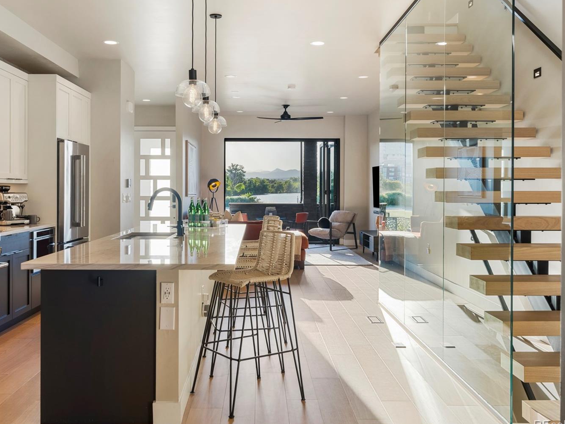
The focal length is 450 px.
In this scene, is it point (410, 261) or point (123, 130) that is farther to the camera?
point (123, 130)

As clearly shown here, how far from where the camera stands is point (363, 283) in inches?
248

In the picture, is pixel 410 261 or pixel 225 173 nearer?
pixel 410 261

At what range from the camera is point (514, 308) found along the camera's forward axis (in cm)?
341

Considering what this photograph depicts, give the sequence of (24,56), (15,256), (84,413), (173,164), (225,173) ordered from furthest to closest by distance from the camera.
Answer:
(225,173)
(173,164)
(24,56)
(15,256)
(84,413)

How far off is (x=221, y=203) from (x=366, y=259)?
3.68m

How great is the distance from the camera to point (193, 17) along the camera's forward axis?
4.24 meters

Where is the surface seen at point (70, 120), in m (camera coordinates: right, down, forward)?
(-2.44, -1.05, 5.07)

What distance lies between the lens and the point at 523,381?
2399mm

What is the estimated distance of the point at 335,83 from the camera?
7157 millimetres

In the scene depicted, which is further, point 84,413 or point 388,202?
point 388,202

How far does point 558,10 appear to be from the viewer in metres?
3.24

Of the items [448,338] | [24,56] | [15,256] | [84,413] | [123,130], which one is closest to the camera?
[84,413]

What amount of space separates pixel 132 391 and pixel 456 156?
8.37ft

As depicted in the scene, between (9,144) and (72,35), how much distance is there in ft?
4.37

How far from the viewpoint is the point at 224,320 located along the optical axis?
14.3ft

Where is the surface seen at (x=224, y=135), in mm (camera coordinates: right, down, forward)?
(-1345, -1762, 10275)

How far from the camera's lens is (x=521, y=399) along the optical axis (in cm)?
283

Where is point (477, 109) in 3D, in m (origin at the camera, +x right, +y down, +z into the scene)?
(1.28, -0.67, 3.00)

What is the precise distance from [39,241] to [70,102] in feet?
5.54

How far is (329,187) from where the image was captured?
10731 millimetres

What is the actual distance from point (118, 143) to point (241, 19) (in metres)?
2.32

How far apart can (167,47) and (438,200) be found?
11.7 ft
